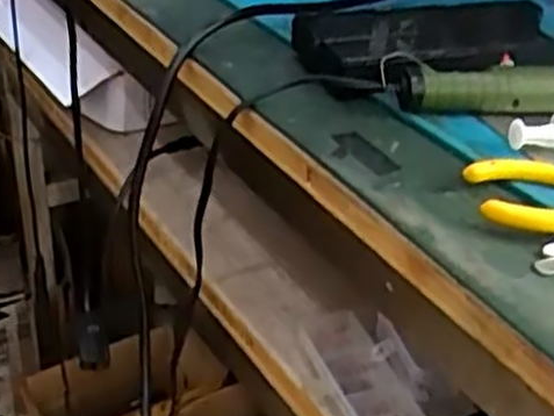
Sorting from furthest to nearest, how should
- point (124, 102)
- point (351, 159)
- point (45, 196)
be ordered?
point (45, 196) > point (124, 102) > point (351, 159)

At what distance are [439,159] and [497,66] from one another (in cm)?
6.7

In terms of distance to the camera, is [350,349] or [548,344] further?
[350,349]

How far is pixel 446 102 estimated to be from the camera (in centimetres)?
44.6

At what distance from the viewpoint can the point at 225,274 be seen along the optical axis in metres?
0.573

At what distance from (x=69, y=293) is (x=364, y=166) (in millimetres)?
857

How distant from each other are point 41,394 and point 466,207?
83.4 cm

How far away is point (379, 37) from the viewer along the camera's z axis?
1.713 feet

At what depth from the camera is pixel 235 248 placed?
0.598 meters

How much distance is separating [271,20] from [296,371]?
215 mm

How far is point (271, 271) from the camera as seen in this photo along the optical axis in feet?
1.894

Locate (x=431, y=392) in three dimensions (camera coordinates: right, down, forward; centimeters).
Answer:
(8.3, 9.9, 46.1)

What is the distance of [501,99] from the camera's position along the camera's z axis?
0.449m

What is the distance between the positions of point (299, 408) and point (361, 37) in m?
0.221

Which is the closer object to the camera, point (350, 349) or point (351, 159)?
point (351, 159)

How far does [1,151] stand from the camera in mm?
1298

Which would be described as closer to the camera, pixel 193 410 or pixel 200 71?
pixel 200 71

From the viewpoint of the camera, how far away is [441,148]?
432mm

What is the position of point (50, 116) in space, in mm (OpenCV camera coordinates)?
(-199, -80, 765)

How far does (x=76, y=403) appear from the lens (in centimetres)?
111.3

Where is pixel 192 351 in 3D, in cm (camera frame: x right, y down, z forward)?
(-10.7, 18.1, 109.2)

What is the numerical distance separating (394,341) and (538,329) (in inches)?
6.25

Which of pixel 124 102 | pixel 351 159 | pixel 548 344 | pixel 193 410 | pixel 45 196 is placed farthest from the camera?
pixel 193 410
